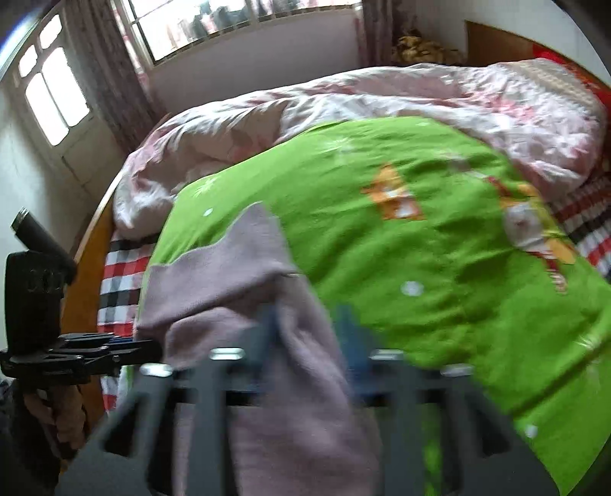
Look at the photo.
the cloth located at (309, 356) depth (from camera) = 114 mm
